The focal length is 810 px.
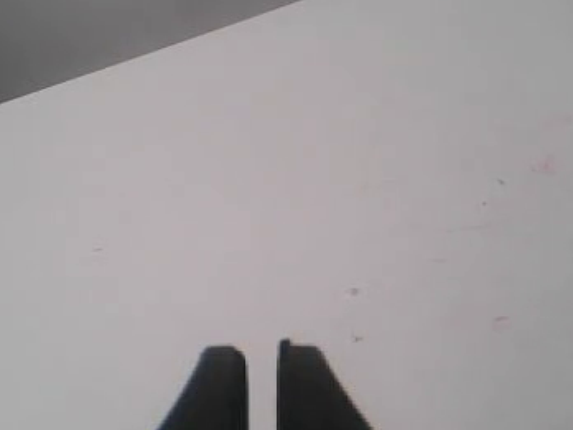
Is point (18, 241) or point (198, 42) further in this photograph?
point (198, 42)

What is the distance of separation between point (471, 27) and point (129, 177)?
0.24 m

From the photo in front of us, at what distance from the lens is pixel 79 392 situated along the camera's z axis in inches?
15.32

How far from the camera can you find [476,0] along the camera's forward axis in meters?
0.54

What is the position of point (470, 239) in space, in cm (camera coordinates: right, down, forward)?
(8.8, 1.2, 39.6)

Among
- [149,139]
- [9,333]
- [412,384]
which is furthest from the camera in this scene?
[149,139]

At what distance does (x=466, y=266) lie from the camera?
38.5 centimetres

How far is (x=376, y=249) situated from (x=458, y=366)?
0.254 ft

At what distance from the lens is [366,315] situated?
379 millimetres

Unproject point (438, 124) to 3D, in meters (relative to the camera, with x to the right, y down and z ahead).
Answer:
(0.086, -0.051, 0.462)

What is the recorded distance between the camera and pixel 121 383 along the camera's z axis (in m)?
0.39

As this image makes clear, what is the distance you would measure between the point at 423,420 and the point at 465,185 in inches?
5.33

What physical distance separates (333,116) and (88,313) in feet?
0.61

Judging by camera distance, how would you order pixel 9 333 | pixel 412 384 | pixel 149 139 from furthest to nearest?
pixel 149 139 > pixel 9 333 > pixel 412 384

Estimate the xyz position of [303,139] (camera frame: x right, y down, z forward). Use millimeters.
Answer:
(10, -45, 482)

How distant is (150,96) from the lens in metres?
0.56

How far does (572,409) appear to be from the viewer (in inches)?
12.89

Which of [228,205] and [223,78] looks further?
[223,78]

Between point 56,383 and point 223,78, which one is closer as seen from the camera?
point 56,383

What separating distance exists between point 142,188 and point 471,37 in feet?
0.74

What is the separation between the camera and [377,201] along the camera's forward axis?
42.9 cm

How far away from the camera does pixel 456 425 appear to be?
1.094 ft

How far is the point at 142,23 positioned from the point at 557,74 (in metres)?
0.52
